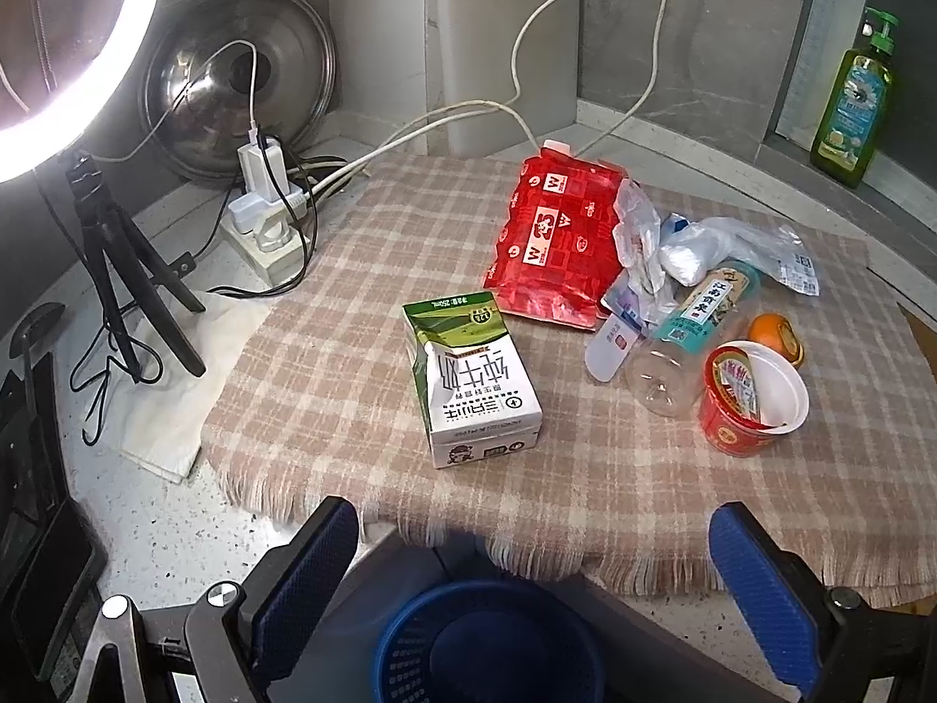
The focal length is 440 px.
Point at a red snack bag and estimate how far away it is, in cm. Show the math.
Position in the image: (556, 245)
Edges: (507, 219), (618, 256)
Span in pixels = sqrt((618 - 507)^2 + (256 - 219)^2) = 117 px
Actual span: about 9.7 cm
Distance = focal length * actual span / span in pixels = 440 * 9.7 / 117 = 36.5 cm
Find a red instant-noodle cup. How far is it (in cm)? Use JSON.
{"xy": [755, 398], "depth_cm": 28.1}
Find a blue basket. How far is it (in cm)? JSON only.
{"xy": [489, 679], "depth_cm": 57.1}
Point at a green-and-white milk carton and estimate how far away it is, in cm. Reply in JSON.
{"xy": [471, 377], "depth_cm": 26.3}
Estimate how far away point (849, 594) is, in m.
0.064
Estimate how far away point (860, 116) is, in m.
0.382
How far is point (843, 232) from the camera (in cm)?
48.6
